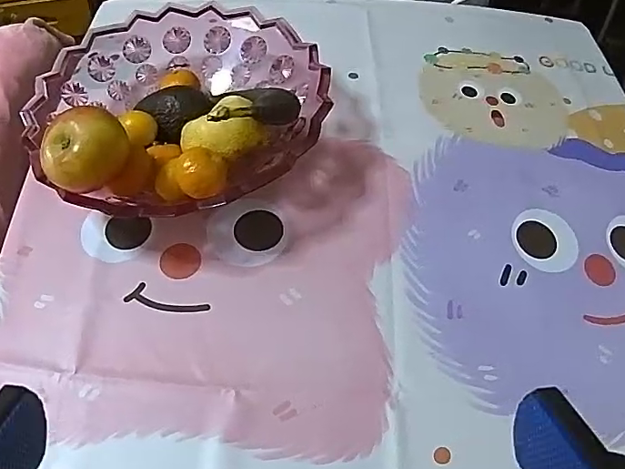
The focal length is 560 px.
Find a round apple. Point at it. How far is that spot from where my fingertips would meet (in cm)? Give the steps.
Where the fingertips would meet: pixel (272, 380), depth ≈ 13.1 cm
Round apple: pixel (84, 158), depth ≈ 37.5 cm
Ahead = object depth - fingertip depth = 37.5 - 13.1 = 24.4 cm
Right of the fingertips ≈ -13.2 cm
Down from the fingertips ≈ -8.7 cm
Total distance = √(ahead² + right² + down²) = √(24.4² + (-13.2)² + (-8.7)²) = 29.1 cm
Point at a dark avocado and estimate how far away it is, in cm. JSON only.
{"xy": [173, 110], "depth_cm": 48.0}
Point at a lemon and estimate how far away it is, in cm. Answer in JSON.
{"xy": [227, 136], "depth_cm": 43.3}
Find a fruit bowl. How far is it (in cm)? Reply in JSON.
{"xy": [177, 54], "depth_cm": 55.9}
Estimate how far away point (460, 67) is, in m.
0.594
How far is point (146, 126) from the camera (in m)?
0.470
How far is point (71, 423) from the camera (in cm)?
37.7
